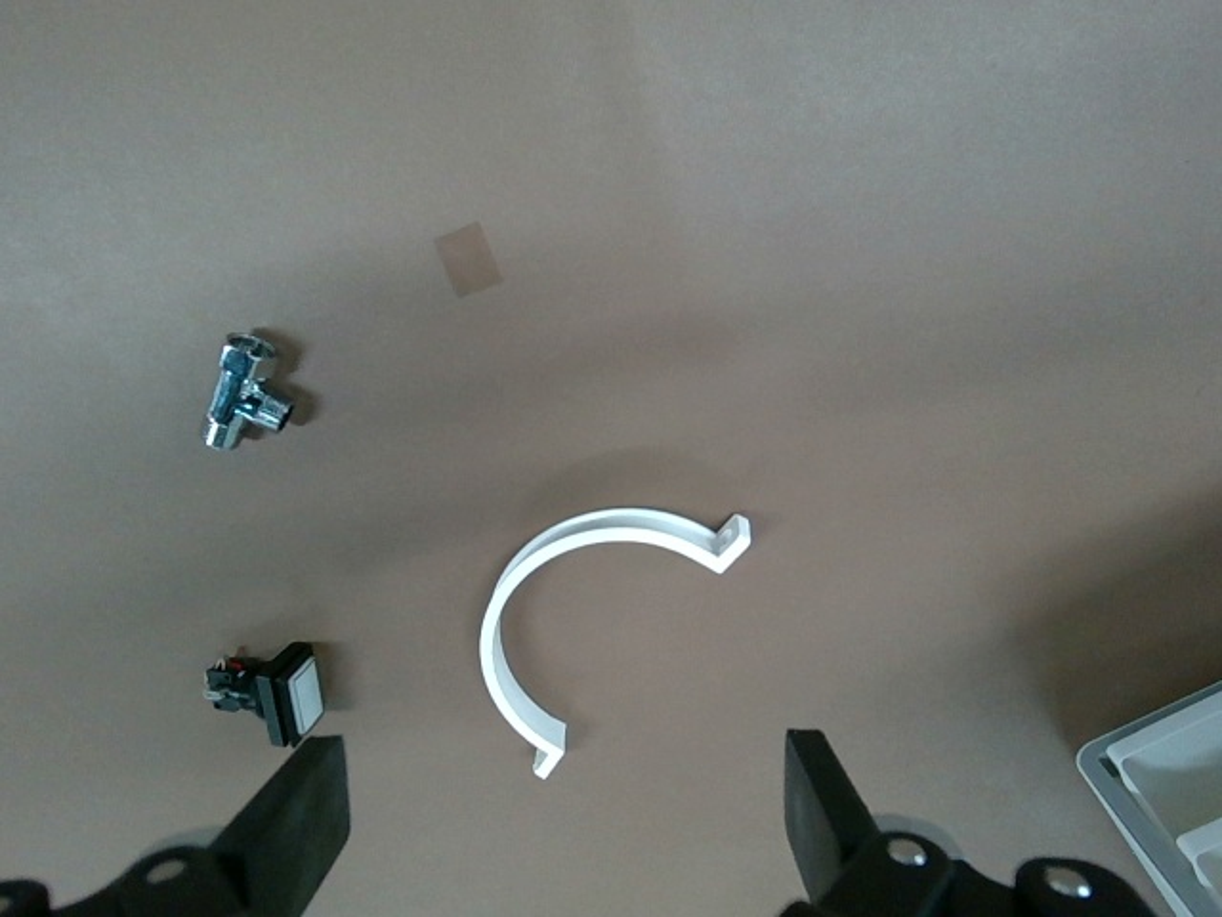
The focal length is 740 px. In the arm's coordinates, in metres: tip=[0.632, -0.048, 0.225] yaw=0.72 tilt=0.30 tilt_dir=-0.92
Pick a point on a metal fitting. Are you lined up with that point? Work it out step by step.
Metal fitting: at (245, 388)
Spot straight below the gripper: (603, 416)
Error right in the image ≈ -0.174 m
Error up in the image ≈ 0.023 m
Image right, in the arm's axes = (cos(yaw), sin(yaw)) = (cos(0.72), sin(0.72)) = (0.752, 0.659)
Image up, in the arm's axes = (-sin(yaw), cos(yaw)) = (-0.659, 0.752)
Move = error right · image right + error up · image up = -0.174 · (0.752, 0.659) + 0.023 · (-0.659, 0.752) = (-0.146, -0.097) m
New position = tip + move = (0.632, -0.048) + (-0.146, -0.097) = (0.486, -0.145) m
Distance to move = √((-0.146)² + (-0.097)²) = 0.175 m
Lined up (within 0.02 m)? 0.175 ≥ 0.02, so no
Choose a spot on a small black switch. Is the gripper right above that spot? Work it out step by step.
Small black switch: at (268, 692)
Spot straight below the gripper: (603, 416)
Error right in the image ≈ -0.190 m
Error up in the image ≈ -0.146 m
Image right, in the arm's axes = (cos(yaw), sin(yaw)) = (cos(0.72), sin(0.72)) = (0.752, 0.659)
Image up, in the arm's axes = (-sin(yaw), cos(yaw)) = (-0.659, 0.752)
Move = error right · image right + error up · image up = -0.190 · (0.752, 0.659) + (-0.146) · (-0.659, 0.752) = (-0.047, -0.235) m
New position = tip + move = (0.632, -0.048) + (-0.047, -0.235) = (0.585, -0.283) m
Distance to move = √((-0.047)² + (-0.235)²) = 0.240 m
Lined up (within 0.02 m)? 0.240 ≥ 0.02, so no
